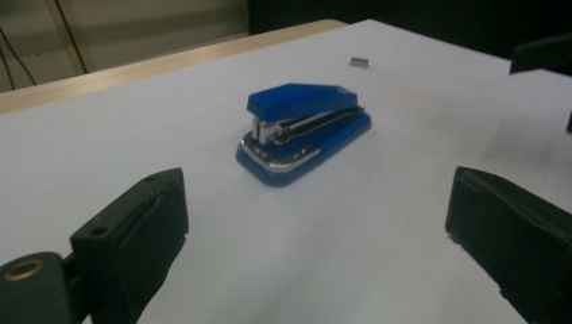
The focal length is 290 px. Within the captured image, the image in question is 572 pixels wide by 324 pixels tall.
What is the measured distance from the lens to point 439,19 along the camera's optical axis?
78.7 cm

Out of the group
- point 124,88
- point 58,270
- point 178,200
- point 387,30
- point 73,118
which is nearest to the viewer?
point 58,270

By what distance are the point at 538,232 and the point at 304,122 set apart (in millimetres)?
188

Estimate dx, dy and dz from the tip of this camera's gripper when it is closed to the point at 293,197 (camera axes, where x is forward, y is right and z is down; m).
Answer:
(0.100, -0.004, 0.018)

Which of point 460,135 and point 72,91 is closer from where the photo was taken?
point 460,135

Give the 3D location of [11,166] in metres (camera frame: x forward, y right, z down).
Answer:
(0.218, -0.206, 0.003)

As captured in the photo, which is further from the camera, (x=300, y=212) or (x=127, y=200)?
(x=300, y=212)

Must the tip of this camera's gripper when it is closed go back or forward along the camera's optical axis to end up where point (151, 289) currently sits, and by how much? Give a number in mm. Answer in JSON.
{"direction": "back", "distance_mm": 43}

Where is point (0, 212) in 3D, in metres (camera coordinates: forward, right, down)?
(0.187, -0.184, 0.032)

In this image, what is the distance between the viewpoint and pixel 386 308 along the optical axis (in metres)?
0.158

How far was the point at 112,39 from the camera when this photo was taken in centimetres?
126.5

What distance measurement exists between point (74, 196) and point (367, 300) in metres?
0.202

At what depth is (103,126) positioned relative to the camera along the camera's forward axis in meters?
0.264

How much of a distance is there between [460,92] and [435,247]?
0.842 feet

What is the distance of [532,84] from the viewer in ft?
1.306

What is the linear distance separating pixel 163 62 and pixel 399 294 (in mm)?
420

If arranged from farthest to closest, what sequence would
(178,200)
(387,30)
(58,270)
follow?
1. (387,30)
2. (178,200)
3. (58,270)

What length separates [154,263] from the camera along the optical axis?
71mm

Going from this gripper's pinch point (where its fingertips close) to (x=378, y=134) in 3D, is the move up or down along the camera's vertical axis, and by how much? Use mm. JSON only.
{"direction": "up", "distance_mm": 34}

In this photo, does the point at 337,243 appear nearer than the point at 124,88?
Yes

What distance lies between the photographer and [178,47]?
150.1 cm

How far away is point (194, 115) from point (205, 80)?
0.247 feet

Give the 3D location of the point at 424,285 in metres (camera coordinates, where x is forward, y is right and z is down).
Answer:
(0.169, 0.080, 0.072)

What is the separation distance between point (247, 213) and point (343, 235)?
0.065 meters

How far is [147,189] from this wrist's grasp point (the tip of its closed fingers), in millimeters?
59

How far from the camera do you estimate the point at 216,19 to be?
1570mm

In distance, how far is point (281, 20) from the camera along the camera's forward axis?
4.208 feet
